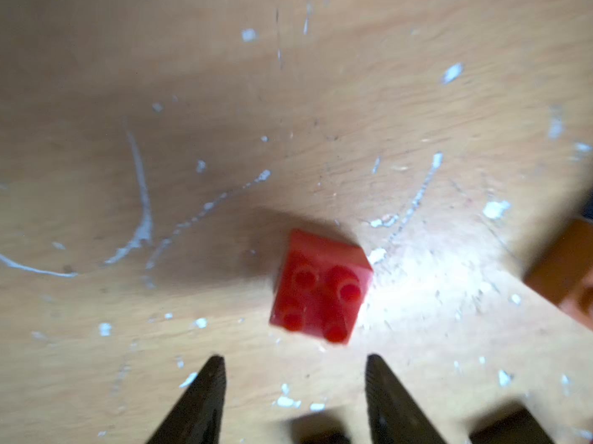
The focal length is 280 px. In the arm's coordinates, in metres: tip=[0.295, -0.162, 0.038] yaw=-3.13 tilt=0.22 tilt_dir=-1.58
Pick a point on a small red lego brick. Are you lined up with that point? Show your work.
Small red lego brick: pixel (319, 287)
Going straight down, the gripper lands at: (288, 307)
Gap right in the image ≈ 0.011 m
Gap up in the image ≈ 0.020 m
Image right, in the arm's axes = (cos(yaw), sin(yaw)) = (cos(-3.13), sin(-3.13)) = (-1.000, -0.012)
Image up, in the arm's axes = (-sin(yaw), cos(yaw)) = (0.012, -1.000)
Move = gap right · image right + gap up · image up = 0.011 · (-1.000, -0.012) + 0.020 · (0.012, -1.000) = (-0.011, -0.020) m
New position = tip + move = (0.295, -0.162) + (-0.011, -0.020) = (0.284, -0.182) m
Distance to move = √((-0.011)² + (-0.020)²) = 0.023 m
Lined up (within 0.02 m)? 0.023 ≥ 0.02, so no
